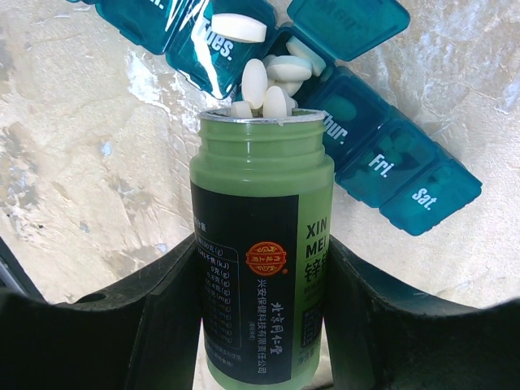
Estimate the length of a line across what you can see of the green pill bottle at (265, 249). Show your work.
Real size: about 4.5 cm
Edge pixels: (197, 249), (327, 249)
Size in the image = 327 - 197 = 130 px
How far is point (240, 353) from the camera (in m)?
0.11
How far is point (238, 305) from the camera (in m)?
0.10
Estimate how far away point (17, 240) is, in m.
0.23
